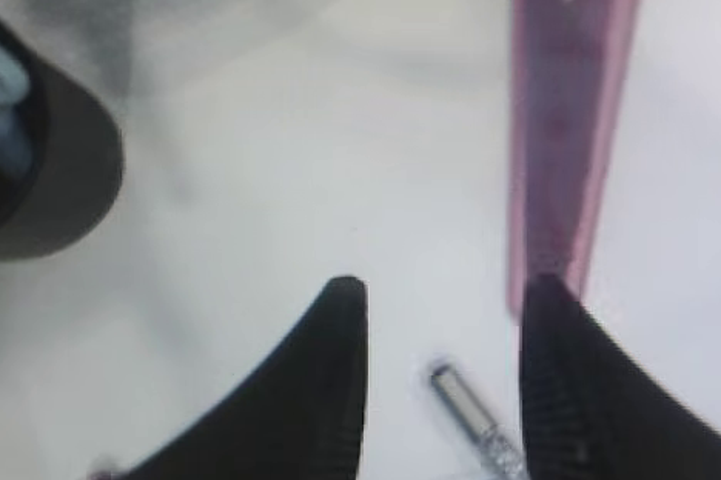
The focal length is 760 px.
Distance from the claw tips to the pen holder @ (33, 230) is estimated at 172 millimeters.
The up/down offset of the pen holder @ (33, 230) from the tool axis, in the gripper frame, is 42 millimeters down.
